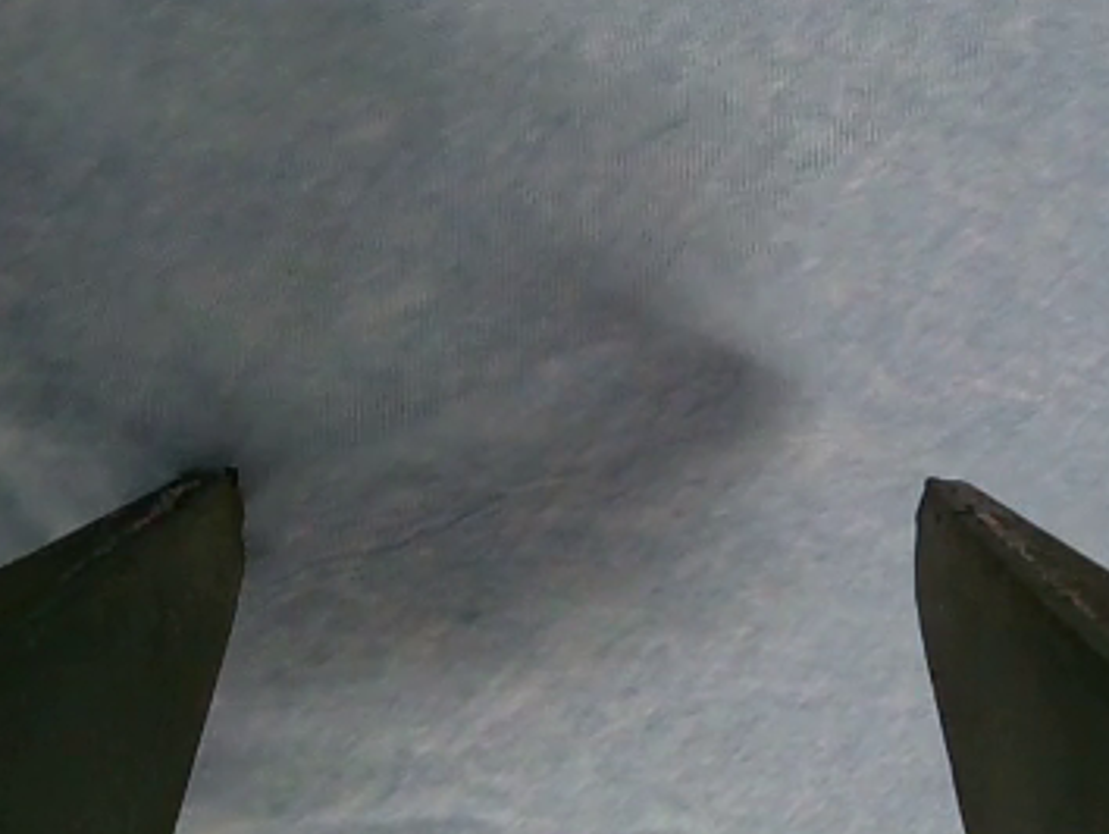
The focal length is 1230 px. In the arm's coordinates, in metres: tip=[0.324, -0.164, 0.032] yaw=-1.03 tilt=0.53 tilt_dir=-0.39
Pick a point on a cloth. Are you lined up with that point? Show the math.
Cloth: pixel (593, 89)
Spot straight below the gripper: (526, 436)
Gap right in the picture ≈ 0.009 m
Gap up in the picture ≈ 0.046 m
Picture right, in the arm's axes = (cos(yaw), sin(yaw)) = (cos(-1.03), sin(-1.03)) = (0.515, -0.857)
Picture up, in the arm's axes = (-sin(yaw), cos(yaw)) = (0.857, 0.515)
Move = gap right · picture right + gap up · picture up = 0.009 · (0.515, -0.857) + 0.046 · (0.857, 0.515) = (0.044, 0.016) m
New position = tip + move = (0.324, -0.164) + (0.044, 0.016) = (0.368, -0.148) m
Length of the move = √(0.044² + 0.016²) = 0.047 m
Lined up (within 0.02 m)? 0.047 ≥ 0.02, so no
